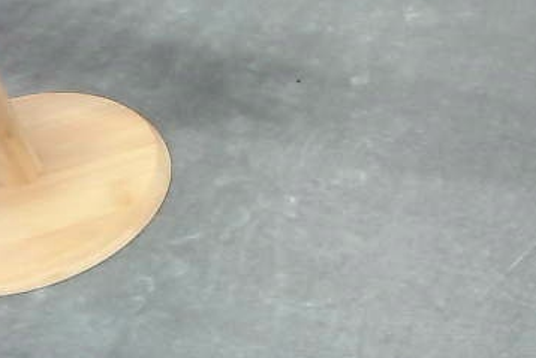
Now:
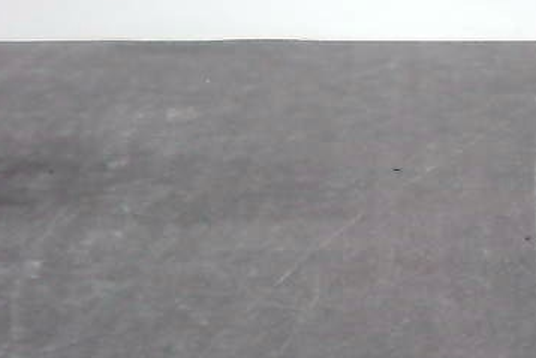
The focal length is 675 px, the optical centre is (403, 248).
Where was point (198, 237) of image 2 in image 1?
[436, 194]
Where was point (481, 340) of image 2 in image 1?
out of view
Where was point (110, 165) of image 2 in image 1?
[352, 81]
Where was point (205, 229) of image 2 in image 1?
[443, 185]
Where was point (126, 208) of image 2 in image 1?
[369, 143]
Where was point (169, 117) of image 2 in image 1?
[408, 20]
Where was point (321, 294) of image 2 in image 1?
out of view
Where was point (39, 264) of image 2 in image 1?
[296, 201]
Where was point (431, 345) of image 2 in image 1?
out of view
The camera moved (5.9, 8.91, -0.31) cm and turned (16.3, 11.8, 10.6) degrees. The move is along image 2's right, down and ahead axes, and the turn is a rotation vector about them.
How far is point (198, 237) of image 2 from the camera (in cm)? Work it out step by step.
In image 1: (436, 194)
Lens distortion: small
Corrected for the turn = (436, 194) rotated by (-16.3, -11.8, -10.6) degrees = (303, 396)
Disparity in y = 396 - 237 = 159 px
Pixels from centre = 396 - 248 = 148 px
Depth = (focal length × move down - pixels from centre × move ahead) / disparity = (675 × 8.91 - 148 × (-0.31)) / 159 = (6014.25 - (-45.88)) / 159 = 6060.13 / 159 = 38.1 cm
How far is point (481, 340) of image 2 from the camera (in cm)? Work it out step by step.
In image 1: out of view, so can't triangulate
Depth ≈ 31.1 cm
